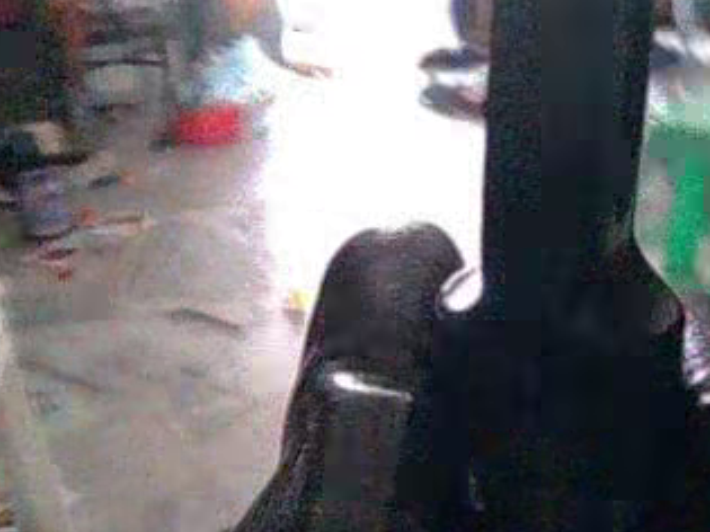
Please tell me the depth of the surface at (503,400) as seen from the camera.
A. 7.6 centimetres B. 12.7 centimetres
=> A. 7.6 centimetres
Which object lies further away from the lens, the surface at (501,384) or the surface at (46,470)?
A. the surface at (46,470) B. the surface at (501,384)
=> A. the surface at (46,470)
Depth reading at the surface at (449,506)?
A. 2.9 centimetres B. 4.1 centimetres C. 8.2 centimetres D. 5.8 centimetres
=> C. 8.2 centimetres
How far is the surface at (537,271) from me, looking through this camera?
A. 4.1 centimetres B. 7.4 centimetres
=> B. 7.4 centimetres
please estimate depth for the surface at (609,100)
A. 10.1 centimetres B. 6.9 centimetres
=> B. 6.9 centimetres
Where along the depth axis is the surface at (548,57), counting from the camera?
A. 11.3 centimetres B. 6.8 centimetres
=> B. 6.8 centimetres
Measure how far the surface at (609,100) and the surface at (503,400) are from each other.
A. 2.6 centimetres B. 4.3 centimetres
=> A. 2.6 centimetres
